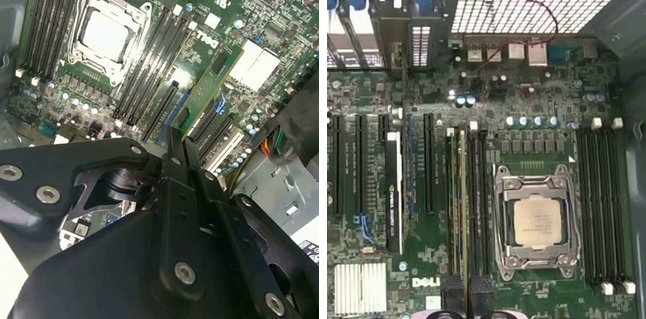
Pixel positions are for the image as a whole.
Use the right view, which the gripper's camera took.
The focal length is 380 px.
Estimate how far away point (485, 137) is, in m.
0.349
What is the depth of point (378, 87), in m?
0.352
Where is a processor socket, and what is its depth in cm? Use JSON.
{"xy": [535, 220], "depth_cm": 34.0}
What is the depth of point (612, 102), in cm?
36.4
